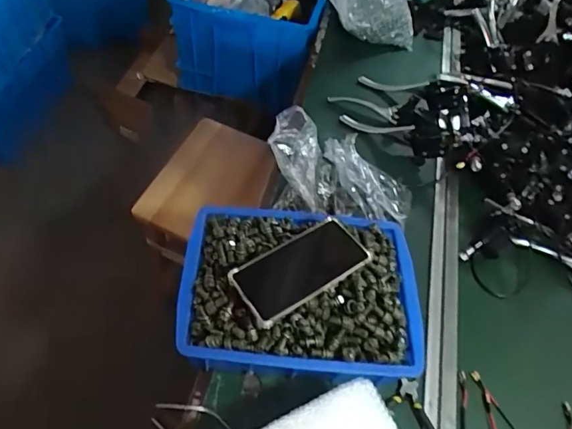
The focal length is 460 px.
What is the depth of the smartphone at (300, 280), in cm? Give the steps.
Edge pixels: (244, 303), (350, 234)
True size parallel to the image plane ~ 15.3 cm
Size in the image = sqrt((350 - 244)**2 + (303 - 234)**2) = 126 px
Depth = focal length * true size / size in the image = 460 * 15.3 / 126 = 55.9 cm
